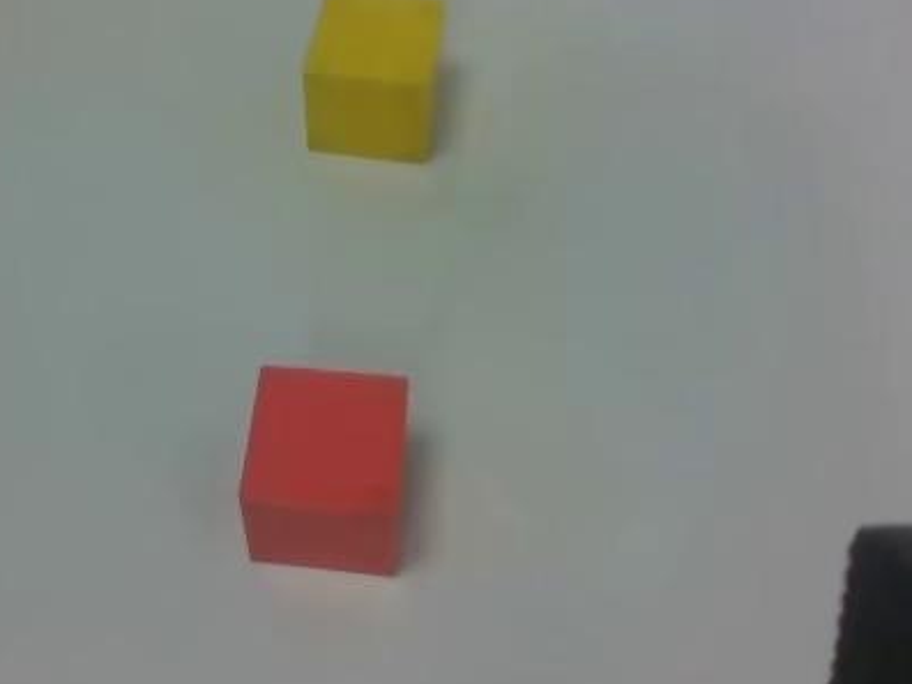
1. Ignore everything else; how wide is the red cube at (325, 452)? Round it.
0.04 m
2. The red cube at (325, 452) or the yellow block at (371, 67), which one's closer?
The red cube
